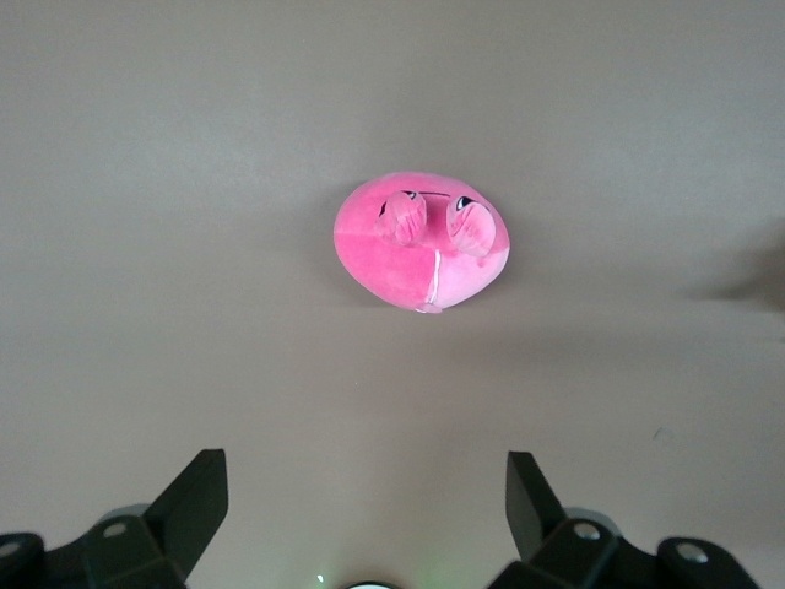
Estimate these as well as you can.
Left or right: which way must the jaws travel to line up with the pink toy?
Right.
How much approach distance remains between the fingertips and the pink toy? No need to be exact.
Approx. 0.30 metres.
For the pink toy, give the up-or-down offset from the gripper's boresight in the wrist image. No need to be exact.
0.09 metres up.
